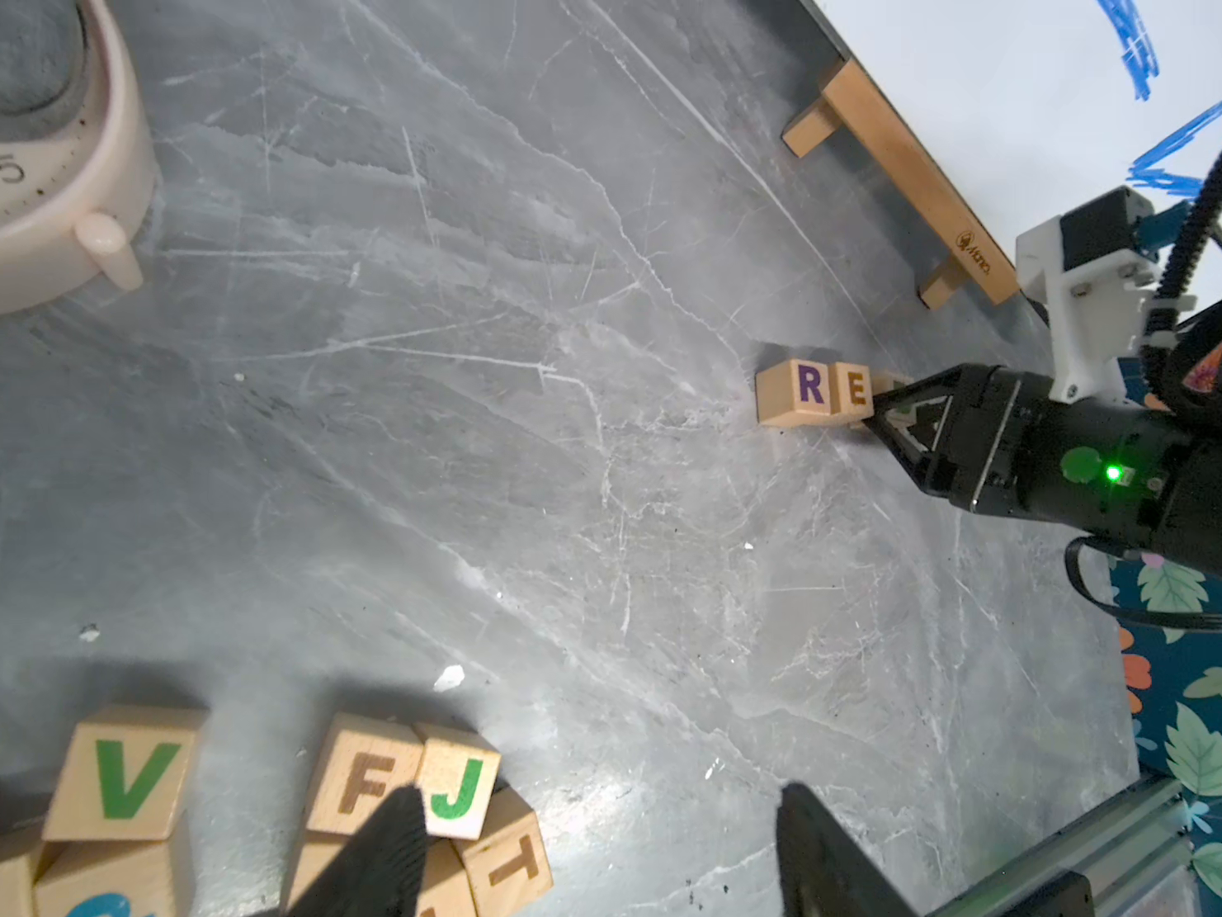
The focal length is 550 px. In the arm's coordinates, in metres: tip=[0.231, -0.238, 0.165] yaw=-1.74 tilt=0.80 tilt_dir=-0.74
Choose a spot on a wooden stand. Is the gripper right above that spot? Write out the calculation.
Wooden stand: pixel (854, 105)
Going straight down, the gripper lands at: (428, 694)
Offset right in the picture ~ 0.220 m
Offset up in the picture ~ 0.314 m
Picture right, in the arm's axes = (cos(yaw), sin(yaw)) = (cos(-1.74), sin(-1.74)) = (-0.168, -0.986)
Picture up, in the arm's axes = (-sin(yaw), cos(yaw)) = (0.986, -0.168)
Move = offset right * picture right + offset up * picture up = 0.220 * (-0.168, -0.986) + 0.314 * (0.986, -0.168) = (0.273, -0.270) m
New position = tip + move = (0.231, -0.238) + (0.273, -0.270) = (0.504, -0.508) m
Length of the move = sqrt(0.273**2 + (-0.270)**2) = 0.384 m
Lined up (within 0.02 m)? 0.384 >= 0.02, so no
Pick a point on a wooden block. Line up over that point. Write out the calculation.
Wooden block: pixel (134, 748)
Going straight down, the gripper lands at: (428, 694)
Offset right in the picture ~ -0.087 m
Offset up in the picture ~ -0.005 m
Picture right, in the arm's axes = (cos(yaw), sin(yaw)) = (cos(-1.74), sin(-1.74)) = (-0.168, -0.986)
Picture up, in the arm's axes = (-sin(yaw), cos(yaw)) = (0.986, -0.168)
Move = offset right * picture right + offset up * picture up = -0.087 * (-0.168, -0.986) + (-0.005) * (0.986, -0.168) = (0.010, 0.087) m
New position = tip + move = (0.231, -0.238) + (0.010, 0.087) = (0.241, -0.151) m
Length of the move = sqrt(0.010**2 + 0.087**2) = 0.088 m
Lined up already (within 0.02 m)? 0.088 >= 0.02, so no
